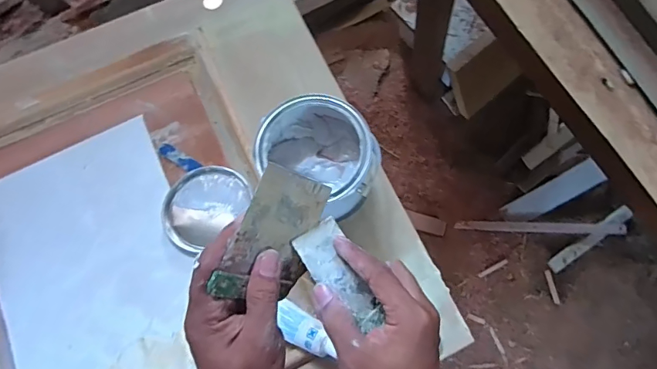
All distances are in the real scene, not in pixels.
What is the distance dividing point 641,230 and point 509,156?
490 millimetres

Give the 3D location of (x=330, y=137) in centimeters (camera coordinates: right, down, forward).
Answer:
(0.6, -7.1, 64.8)

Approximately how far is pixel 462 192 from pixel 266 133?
3.829 ft

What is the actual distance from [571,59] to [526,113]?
2.783 ft

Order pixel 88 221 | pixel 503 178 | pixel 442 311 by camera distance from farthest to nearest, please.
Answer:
pixel 503 178 → pixel 88 221 → pixel 442 311

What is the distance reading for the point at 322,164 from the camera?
2.096ft

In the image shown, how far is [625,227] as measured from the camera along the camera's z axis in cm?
135.5

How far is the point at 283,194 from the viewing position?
35.3 centimetres

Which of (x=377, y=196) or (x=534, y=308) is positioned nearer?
(x=377, y=196)

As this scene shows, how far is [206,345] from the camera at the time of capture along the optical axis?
0.344 meters

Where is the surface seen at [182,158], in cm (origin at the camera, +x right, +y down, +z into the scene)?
(-24.0, -4.5, 76.4)

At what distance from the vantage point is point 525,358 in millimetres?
1349

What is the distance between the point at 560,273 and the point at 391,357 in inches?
49.45

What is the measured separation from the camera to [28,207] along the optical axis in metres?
0.779

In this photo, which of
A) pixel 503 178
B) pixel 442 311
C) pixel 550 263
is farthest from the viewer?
pixel 503 178

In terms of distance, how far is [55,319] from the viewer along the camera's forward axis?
2.397 ft

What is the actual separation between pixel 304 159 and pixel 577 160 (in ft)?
3.775

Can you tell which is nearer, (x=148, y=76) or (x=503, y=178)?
(x=148, y=76)

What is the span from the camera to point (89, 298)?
73.3 cm

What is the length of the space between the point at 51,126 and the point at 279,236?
2.088ft

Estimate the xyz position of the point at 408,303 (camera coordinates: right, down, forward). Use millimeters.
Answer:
(64, 94, 348)

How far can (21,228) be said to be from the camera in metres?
0.773

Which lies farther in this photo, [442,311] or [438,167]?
[438,167]
